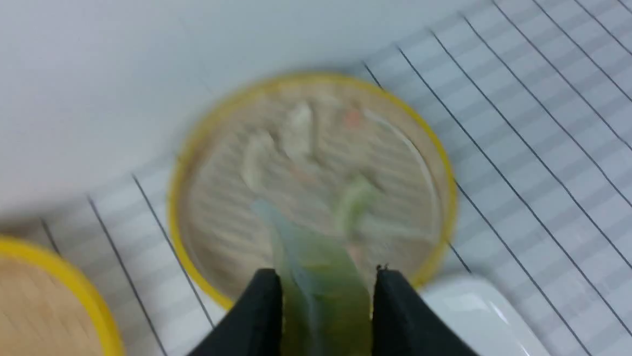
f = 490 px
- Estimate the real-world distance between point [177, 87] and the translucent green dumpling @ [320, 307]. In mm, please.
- 337 mm.
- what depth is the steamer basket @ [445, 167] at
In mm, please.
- 448 mm.
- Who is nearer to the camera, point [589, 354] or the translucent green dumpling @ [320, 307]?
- The translucent green dumpling @ [320, 307].
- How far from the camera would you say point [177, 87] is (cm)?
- 40.2 cm.
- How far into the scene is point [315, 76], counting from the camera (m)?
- 0.470 m.
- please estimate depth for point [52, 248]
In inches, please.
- 17.8 in.
